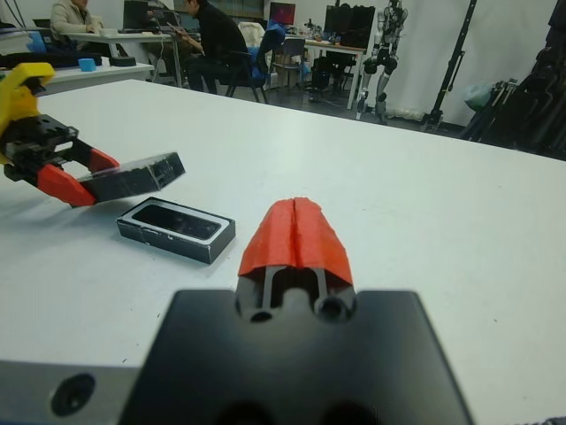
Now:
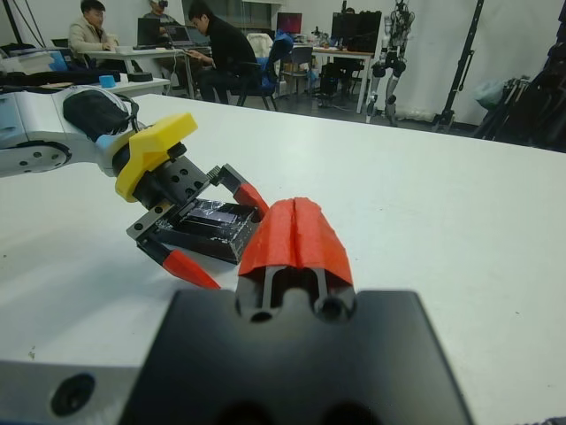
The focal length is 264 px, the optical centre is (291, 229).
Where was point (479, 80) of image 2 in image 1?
[468, 81]
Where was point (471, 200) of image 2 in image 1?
[459, 202]
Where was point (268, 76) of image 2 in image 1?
[259, 67]
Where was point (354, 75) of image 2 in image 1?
[346, 70]
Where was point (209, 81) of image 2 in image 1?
[197, 69]
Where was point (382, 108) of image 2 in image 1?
[372, 105]
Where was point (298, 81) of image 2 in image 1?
[290, 73]
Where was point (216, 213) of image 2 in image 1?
moved
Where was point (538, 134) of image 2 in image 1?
[522, 137]
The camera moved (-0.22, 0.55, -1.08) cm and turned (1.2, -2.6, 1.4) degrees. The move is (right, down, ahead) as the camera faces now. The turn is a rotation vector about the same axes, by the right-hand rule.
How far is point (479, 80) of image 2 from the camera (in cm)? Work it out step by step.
Match in image 1: (468, 81)
Lens distortion: small
Corrected for the turn = (468, 81) rotated by (-1.2, 2.6, -1.4) degrees = (480, 79)
Shift in x = 480 − 479 = 1 px, too small to triangulate
Depth by eye ≈ 270.4 cm
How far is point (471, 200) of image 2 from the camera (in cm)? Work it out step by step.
Match in image 1: (459, 202)
Lens distortion: small
Corrected for the turn = (459, 202) rotated by (-1.2, 2.6, -1.4) degrees = (475, 202)
Shift in x = 475 − 471 = 4 px, too small to triangulate
Depth by eye ≈ 37.6 cm
